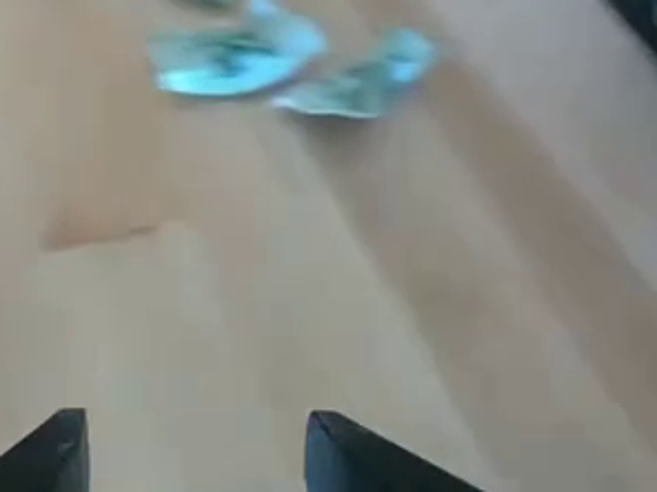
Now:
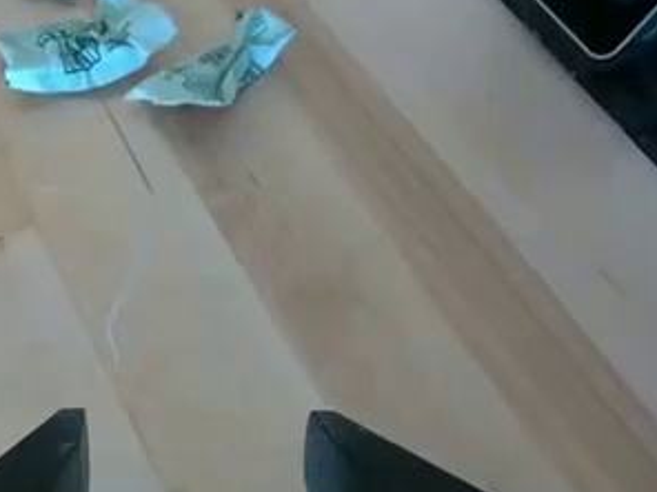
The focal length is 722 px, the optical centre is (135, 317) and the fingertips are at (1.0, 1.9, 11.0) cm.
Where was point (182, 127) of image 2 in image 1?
[323, 134]
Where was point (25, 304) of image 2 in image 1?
[174, 289]
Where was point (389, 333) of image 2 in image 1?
[512, 339]
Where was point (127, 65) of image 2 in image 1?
[274, 73]
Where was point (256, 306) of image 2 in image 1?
[387, 305]
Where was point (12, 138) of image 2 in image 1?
[164, 135]
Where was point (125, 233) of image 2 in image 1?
[267, 230]
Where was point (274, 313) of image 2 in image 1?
[403, 313]
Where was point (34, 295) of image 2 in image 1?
[183, 281]
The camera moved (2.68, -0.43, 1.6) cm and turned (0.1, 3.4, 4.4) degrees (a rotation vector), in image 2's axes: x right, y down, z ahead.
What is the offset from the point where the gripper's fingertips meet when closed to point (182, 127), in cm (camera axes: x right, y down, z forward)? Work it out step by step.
In image 1: (323, 134)
Lens distortion: small
With the camera's turn undone = (323, 134) rotated by (-0.1, -3.4, -4.4) degrees = (264, 126)
Disparity in x = 264 − 182 = 82 px
Pixels from centre = 264 − 135 = 129 px
Depth = (focal length × move right − pixels from centre × move ahead) ÷ disparity = (722 × 2.68 − 129 × 1.6) ÷ 82 = (1934.96 − 206.4) ÷ 82 = 1728.56 ÷ 82 = 21.1 cm
Right of the camera = (x − centre x) × depth ÷ focal length = (182 − 135) × 21.1 ÷ 722 = 1.4 cm
Down from the camera = (y − centre y) × depth ÷ focal length = (127 − 317) × 21.1 ÷ 722 = -5.6 cm
Offset = (right, down, depth) − fingertips = (1.4, -5.6, 21.1) − (1.0, 1.9, 11.0) = (0.4, -7.5, 10.1) cm
Is that point where the fingertips would close? no
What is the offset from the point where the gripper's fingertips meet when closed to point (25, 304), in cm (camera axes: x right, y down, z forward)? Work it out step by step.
In image 1: (174, 289)
Lens distortion: small
With the camera's turn undone = (174, 289) rotated by (-0.1, -3.4, -4.4) degrees = (129, 289)
Disparity in x = 129 − 25 = 104 px
Pixels from centre = 129 − 135 = -6 px
Depth = (focal length × move right − pixels from centre × move ahead) ÷ disparity = (722 × 2.68 − (-6) × 1.6) ÷ 104 = (1934.96 − (-9.6)) ÷ 104 = 1944.56 ÷ 104 = 18.7 cm
Right of the camera = (x − centre x) × depth ÷ focal length = (25 − 135) × 18.7 ÷ 722 = -2.8 cm
Down from the camera = (y − centre y) × depth ÷ focal length = (304 − 317) × 18.7 ÷ 722 = -0.3 cm
Offset = (right, down, depth) − fingertips = (-2.8, -0.3, 18.7) − (1.0, 1.9, 11.0) = (-3.8, -2.2, 7.7) cm
Is that point where the fingertips would close? no
